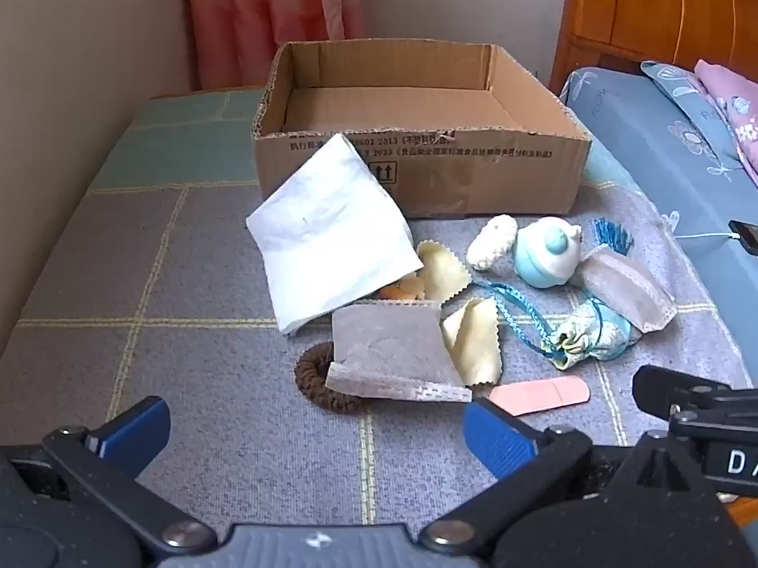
how wide would u say the white cloth @ x=331, y=235 is
Reply in plain English. -> The span of the white cloth @ x=331, y=235 from edge to edge is 0.098 metres.
i need the depth for the white cloth @ x=331, y=235
Reply in plain English. -> The range from the camera to the white cloth @ x=331, y=235 is 0.298 metres.
The cardboard box @ x=459, y=131 is how far from the camera? Reply in plain English. -> The depth at the cardboard box @ x=459, y=131 is 0.285 metres.
